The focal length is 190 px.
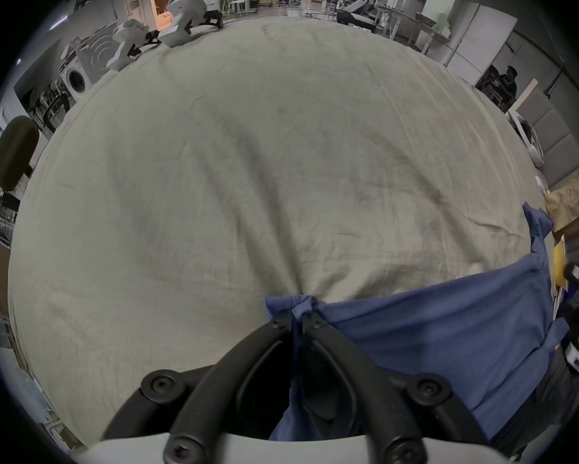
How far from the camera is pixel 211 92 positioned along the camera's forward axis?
0.466ft

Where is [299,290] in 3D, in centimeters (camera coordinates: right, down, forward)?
(0.5, 2.9, 9.1)

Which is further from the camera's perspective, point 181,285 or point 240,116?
point 240,116

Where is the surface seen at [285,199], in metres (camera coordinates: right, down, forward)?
(-0.003, -0.019, 0.107)

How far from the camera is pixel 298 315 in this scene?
0.091 metres

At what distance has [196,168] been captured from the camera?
4.37 inches

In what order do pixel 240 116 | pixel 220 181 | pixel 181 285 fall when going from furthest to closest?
pixel 240 116 > pixel 220 181 > pixel 181 285

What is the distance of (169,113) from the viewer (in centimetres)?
13.2

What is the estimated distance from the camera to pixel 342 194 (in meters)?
0.110

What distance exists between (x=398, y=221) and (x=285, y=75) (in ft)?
0.622

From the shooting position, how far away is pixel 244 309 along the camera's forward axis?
0.086 metres

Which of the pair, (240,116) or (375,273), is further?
(240,116)

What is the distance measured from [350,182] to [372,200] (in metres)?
0.018

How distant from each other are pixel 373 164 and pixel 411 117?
11.1 cm

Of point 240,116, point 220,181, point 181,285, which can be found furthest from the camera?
point 240,116

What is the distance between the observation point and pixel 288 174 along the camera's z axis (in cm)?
11.2

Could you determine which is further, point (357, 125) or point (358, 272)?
point (357, 125)

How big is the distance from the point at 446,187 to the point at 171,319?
0.224 m

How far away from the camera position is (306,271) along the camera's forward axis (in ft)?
0.309

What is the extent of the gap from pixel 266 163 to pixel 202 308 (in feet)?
0.307

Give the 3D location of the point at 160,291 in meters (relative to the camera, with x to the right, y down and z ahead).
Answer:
(-0.074, 0.033, 0.086)

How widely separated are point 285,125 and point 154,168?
0.345 ft

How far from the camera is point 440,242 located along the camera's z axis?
0.105m
